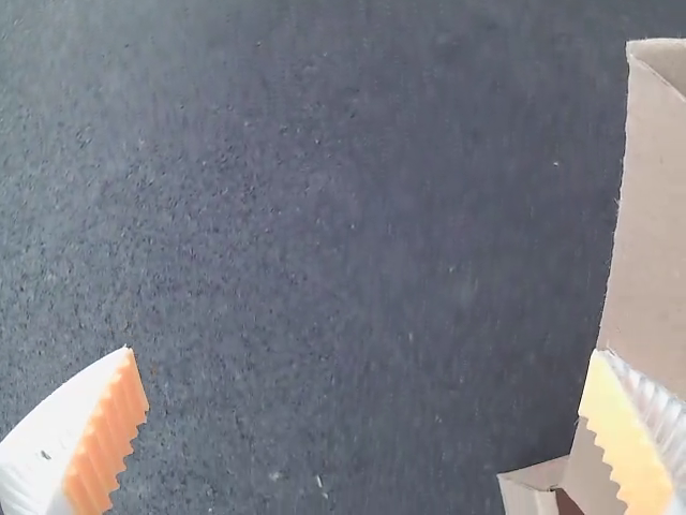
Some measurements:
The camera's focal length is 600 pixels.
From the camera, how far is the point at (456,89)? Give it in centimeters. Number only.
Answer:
29.0
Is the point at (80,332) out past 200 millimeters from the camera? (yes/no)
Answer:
Yes.
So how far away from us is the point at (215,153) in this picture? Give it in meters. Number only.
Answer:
0.288
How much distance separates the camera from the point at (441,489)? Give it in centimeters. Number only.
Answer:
23.5
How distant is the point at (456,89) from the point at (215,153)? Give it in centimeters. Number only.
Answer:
12.7
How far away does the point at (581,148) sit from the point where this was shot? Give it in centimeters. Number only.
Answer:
27.6
